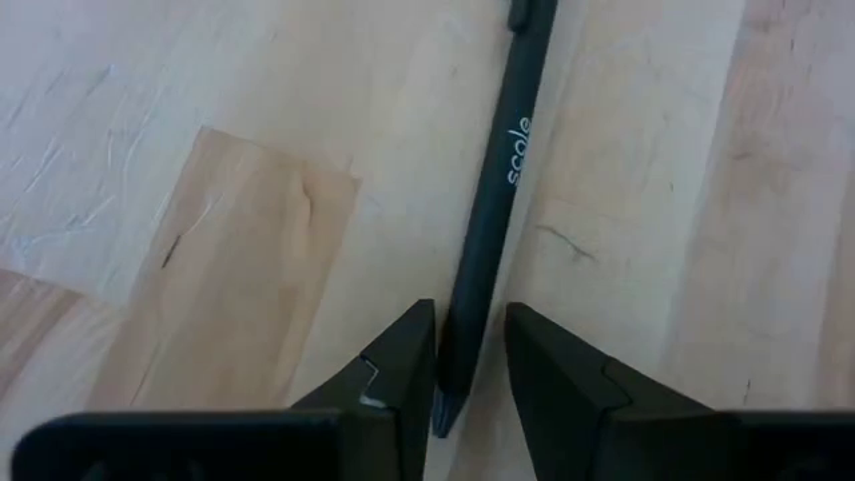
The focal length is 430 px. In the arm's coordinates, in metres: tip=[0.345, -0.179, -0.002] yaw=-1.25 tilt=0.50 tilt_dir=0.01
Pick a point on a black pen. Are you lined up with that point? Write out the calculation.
Black pen: pixel (494, 202)
Spot straight below the gripper: (471, 319)
Offset right in the picture ≈ 0.003 m
Offset up in the picture ≈ 0.027 m
Picture right, in the arm's axes = (cos(yaw), sin(yaw)) = (cos(-1.25), sin(-1.25)) = (0.315, -0.949)
Picture up, in the arm's axes = (-sin(yaw), cos(yaw)) = (0.949, 0.315)
Move = offset right * picture right + offset up * picture up = 0.003 * (0.315, -0.949) + 0.027 * (0.949, 0.315) = (0.027, 0.006) m
New position = tip + move = (0.345, -0.179) + (0.027, 0.006) = (0.372, -0.173) m
Length of the move = sqrt(0.027^2 + 0.006^2) = 0.028 m
Lined up (within 0.02 m)? 0.028 >= 0.02, so no
